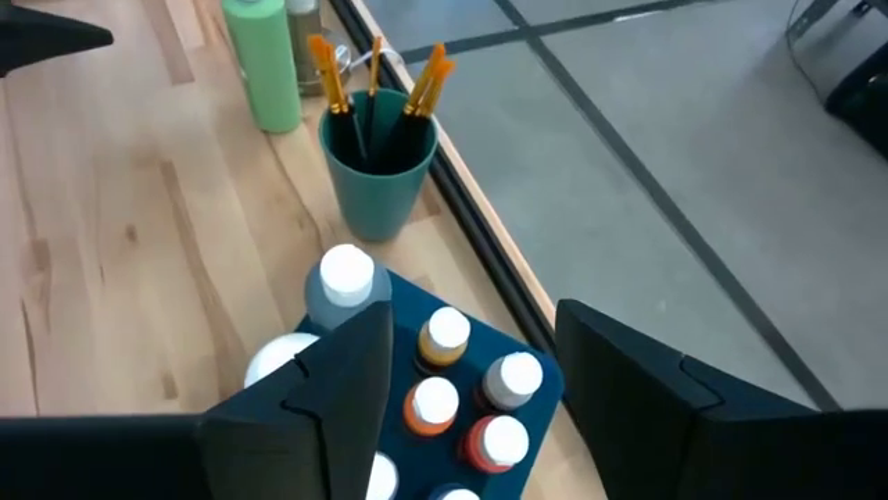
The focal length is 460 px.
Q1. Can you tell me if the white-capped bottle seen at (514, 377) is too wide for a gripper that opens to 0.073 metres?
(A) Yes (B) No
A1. B

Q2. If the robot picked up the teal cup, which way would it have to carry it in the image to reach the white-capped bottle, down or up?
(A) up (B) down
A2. B

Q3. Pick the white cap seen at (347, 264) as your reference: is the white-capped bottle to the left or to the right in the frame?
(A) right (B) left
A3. A

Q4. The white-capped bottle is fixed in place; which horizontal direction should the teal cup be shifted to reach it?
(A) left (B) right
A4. B

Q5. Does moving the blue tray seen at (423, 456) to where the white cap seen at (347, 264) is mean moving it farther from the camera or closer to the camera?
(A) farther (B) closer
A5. B

